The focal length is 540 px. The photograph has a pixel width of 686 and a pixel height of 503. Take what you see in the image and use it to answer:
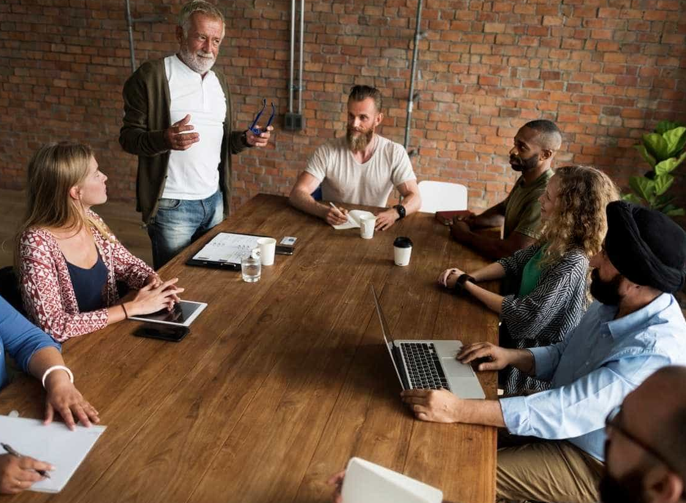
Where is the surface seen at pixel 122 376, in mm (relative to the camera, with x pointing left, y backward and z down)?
(618, -1523, 350)

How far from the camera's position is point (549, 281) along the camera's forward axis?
194 centimetres

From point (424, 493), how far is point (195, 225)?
2341 mm

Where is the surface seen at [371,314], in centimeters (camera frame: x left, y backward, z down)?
(-10, -195, 23)

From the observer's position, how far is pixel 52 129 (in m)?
5.23

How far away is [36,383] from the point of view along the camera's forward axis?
1.46 metres

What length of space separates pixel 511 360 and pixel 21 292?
1606 millimetres

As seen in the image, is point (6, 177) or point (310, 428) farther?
point (6, 177)

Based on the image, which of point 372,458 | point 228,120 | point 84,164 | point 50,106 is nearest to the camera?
point 372,458

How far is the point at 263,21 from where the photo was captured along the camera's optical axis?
4.52 m

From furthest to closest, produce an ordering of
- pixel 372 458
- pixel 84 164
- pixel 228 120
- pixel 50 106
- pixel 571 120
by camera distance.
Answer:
pixel 50 106, pixel 571 120, pixel 228 120, pixel 84 164, pixel 372 458

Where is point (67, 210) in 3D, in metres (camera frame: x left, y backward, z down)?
(0.94, -1.86, -0.14)

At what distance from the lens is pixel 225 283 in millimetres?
2112

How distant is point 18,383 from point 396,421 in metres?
1.02

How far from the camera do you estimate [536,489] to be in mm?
1625

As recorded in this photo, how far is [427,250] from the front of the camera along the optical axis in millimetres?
2585

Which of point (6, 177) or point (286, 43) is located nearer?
point (286, 43)

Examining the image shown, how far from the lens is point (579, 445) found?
163 centimetres

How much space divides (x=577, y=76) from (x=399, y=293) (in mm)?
2963

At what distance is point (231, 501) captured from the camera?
115 cm

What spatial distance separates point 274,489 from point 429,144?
379 cm

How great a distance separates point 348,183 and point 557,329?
1.61 meters
